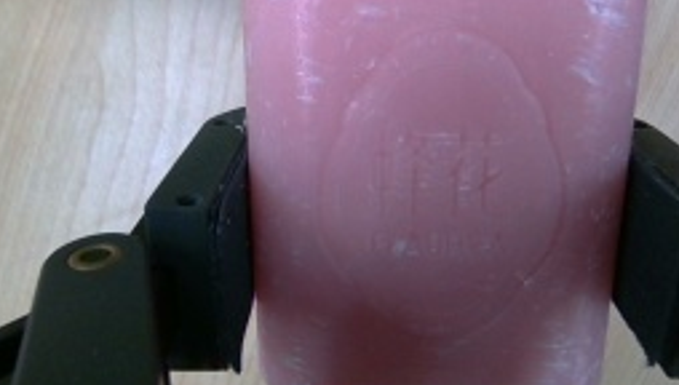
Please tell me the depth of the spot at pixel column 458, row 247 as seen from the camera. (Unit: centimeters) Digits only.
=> 7.1
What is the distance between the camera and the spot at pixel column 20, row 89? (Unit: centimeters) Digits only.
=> 18.1
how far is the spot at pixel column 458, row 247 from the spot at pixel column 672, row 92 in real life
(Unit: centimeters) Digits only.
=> 14.5
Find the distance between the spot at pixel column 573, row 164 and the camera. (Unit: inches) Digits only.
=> 2.7
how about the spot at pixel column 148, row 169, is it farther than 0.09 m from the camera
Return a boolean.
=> true
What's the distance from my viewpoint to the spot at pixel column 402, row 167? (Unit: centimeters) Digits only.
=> 6.7
